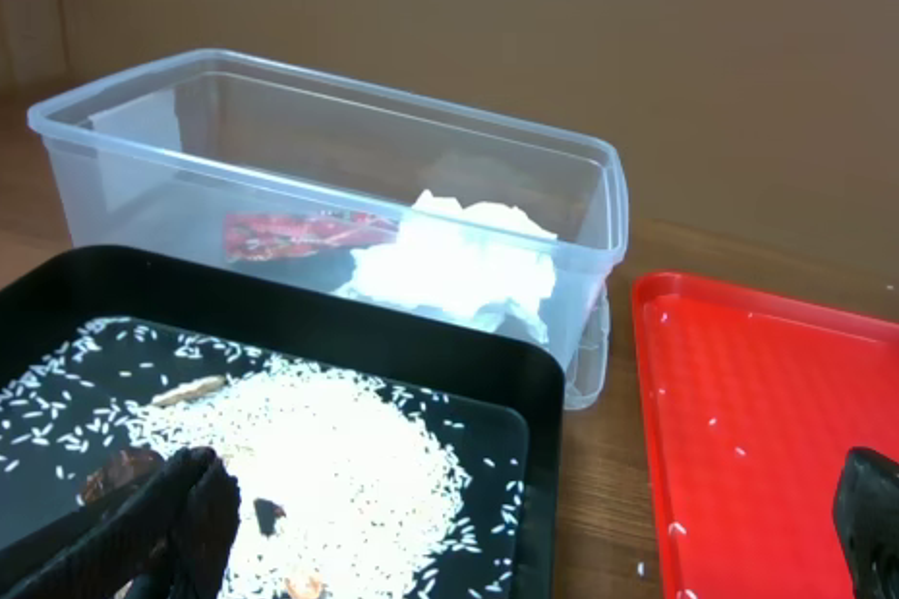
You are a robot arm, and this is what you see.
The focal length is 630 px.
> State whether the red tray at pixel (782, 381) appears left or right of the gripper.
Right.
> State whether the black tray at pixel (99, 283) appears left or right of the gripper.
Left.
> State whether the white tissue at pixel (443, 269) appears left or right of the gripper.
Left.
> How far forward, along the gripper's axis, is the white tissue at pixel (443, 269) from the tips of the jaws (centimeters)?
Roughly 22.1cm.
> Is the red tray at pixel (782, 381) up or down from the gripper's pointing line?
Down.
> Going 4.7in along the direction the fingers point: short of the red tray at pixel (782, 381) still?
Yep.
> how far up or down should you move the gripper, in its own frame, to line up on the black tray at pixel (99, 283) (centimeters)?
8.8cm down.
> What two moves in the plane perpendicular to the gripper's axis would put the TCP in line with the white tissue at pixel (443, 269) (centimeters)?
4.8cm to the left; 7.7cm down.
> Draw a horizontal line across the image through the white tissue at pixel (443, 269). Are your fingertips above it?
Nope.
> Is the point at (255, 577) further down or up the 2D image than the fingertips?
Down.
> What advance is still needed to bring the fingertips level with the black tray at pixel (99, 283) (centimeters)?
Roughly 22.6cm.
